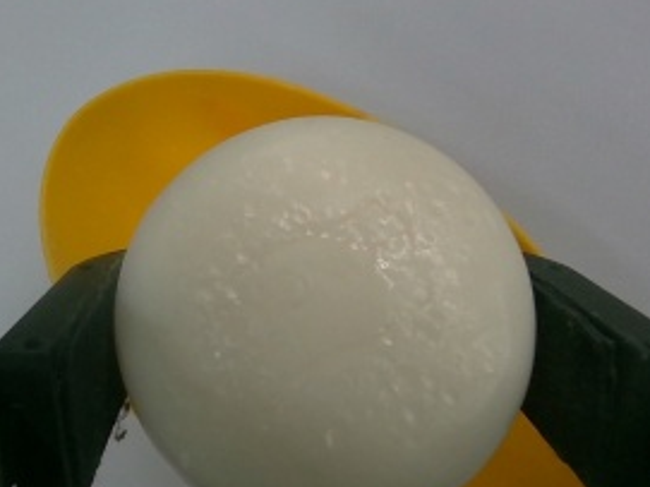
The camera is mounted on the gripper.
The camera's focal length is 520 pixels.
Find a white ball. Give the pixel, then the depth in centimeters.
(329,322), 7.2 cm
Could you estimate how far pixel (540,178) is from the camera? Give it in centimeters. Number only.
16.2
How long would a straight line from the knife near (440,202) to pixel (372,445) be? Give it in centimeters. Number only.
not in frame
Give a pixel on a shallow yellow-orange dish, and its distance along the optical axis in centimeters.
(128,149), 11.9 cm
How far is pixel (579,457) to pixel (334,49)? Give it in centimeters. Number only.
14.4
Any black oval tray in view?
nope
